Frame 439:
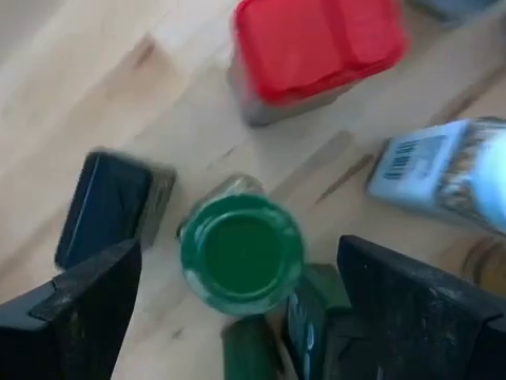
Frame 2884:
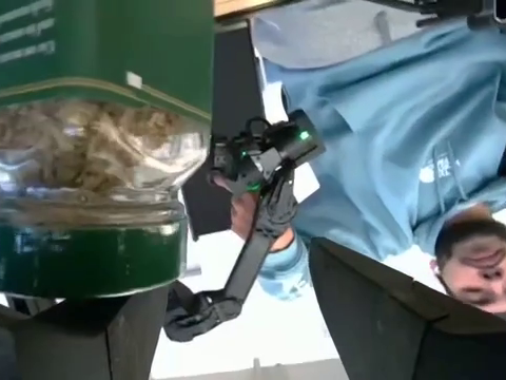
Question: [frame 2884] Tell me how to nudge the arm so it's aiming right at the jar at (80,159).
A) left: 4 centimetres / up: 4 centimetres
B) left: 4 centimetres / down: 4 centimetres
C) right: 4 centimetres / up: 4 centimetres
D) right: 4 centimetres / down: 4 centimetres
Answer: A)

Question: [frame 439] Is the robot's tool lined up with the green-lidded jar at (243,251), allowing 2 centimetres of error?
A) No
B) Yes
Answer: B)

